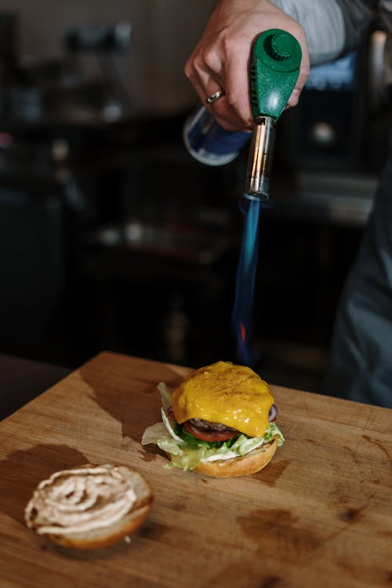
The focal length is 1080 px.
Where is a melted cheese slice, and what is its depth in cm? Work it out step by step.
Location: (225, 397)
Opposite edges: (175, 390), (271, 404)
Span in pixels = √((271 − 175)² + (404 − 390)²) = 97 px
Real span ≈ 8.8 cm
Depth = focal length × real span ÷ span in pixels = 1080 × 8.8 ÷ 97 = 98.0 cm
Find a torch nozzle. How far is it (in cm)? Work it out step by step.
Location: (260, 159)
Opposite edges: (255, 199), (266, 116)
Span in pixels = √((266 − 255)² + (199 − 116)²) = 84 px
Real span ≈ 7.5 cm
Depth = focal length × real span ÷ span in pixels = 1080 × 7.5 ÷ 84 = 96.4 cm
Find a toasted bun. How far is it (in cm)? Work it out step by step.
Location: (94, 500)
Opposite edges: (25, 517), (152, 494)
Span in pixels = √((152 − 25)² + (517 − 494)²) = 129 px
Real span ≈ 10.7 cm
Depth = focal length × real span ÷ span in pixels = 1080 × 10.7 ÷ 129 = 89.6 cm
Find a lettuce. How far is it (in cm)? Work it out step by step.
Location: (199, 448)
Opposite edges: (143, 434), (279, 445)
Span in pixels = √((279 − 143)² + (445 − 434)²) = 136 px
Real span ≈ 12.4 cm
Depth = focal length × real span ÷ span in pixels = 1080 × 12.4 ÷ 136 = 98.5 cm
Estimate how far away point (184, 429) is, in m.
0.995
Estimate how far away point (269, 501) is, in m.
0.936
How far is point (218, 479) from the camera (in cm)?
96.8
